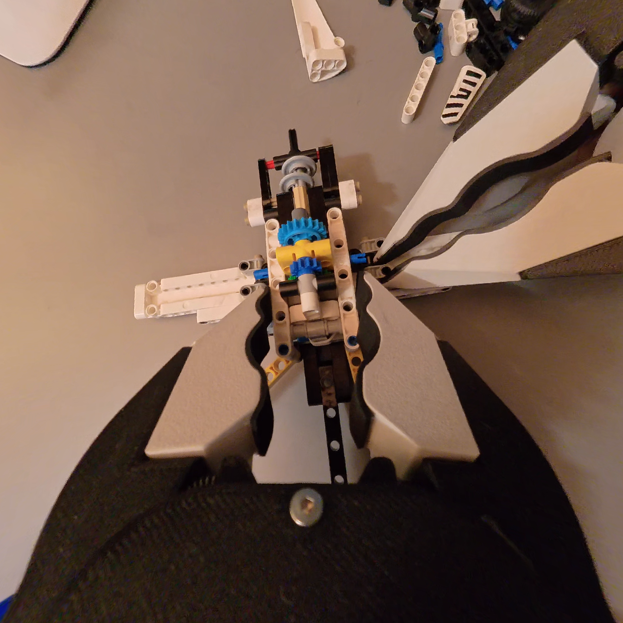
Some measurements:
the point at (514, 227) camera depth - 105 millimetres
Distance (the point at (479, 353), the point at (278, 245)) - 128 millimetres
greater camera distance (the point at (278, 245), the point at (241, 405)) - the point at (278, 245)
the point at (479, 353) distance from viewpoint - 162 millimetres
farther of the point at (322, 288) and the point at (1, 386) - the point at (1, 386)
